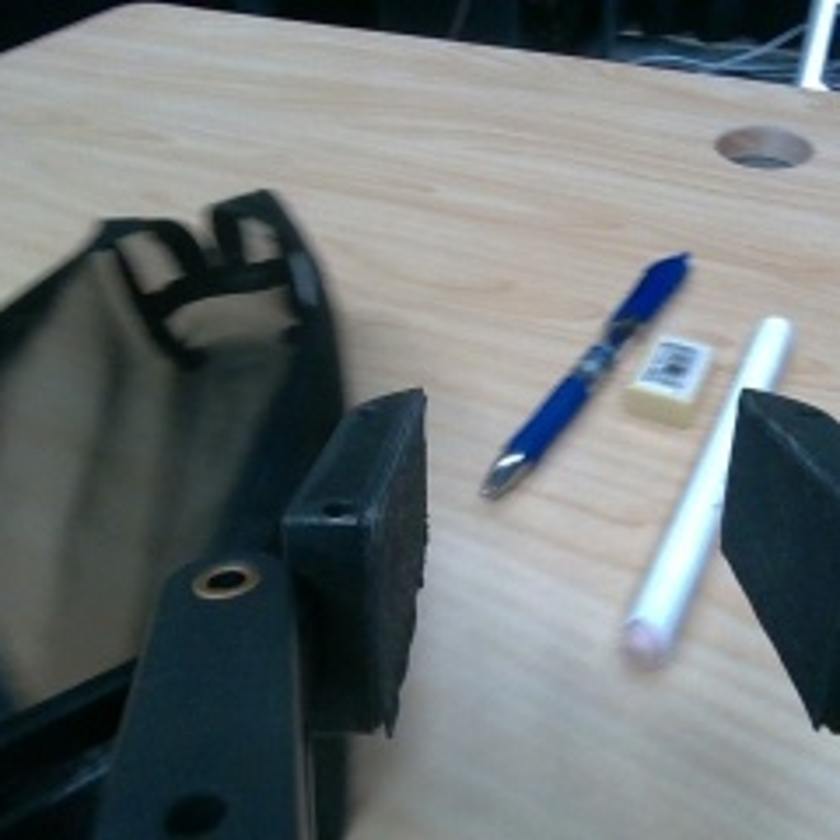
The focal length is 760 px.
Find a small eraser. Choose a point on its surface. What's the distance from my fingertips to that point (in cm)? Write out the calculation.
Where the fingertips would meet: pixel (563, 463), depth ≈ 11.2 cm
Small eraser: pixel (659, 397), depth ≈ 25.2 cm
Forward = object depth - fingertip depth = 25.2 - 11.2 = 14.0 cm
Right of the fingertips ≈ 4.3 cm
Down from the fingertips ≈ -1.4 cm
Total distance = sqrt(forward^2 + right^2 + down^2) = sqrt(14.0^2 + 4.3^2 + (-1.4)^2) = 14.7 cm
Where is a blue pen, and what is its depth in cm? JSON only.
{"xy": [659, 281], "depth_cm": 30.0}
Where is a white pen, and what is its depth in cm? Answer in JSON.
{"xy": [649, 628], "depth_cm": 19.2}
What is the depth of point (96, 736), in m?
0.067
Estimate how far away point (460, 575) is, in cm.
22.0
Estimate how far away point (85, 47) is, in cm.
57.0
